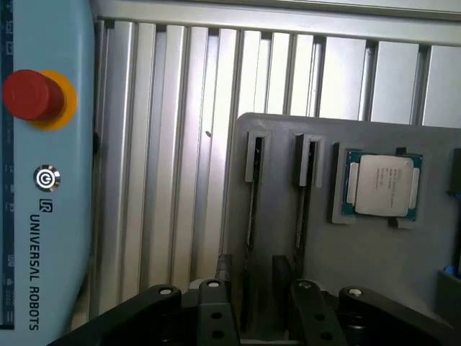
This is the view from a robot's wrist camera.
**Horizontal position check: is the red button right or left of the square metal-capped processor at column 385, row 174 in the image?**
left

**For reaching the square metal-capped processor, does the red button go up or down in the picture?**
down

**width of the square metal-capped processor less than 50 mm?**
yes

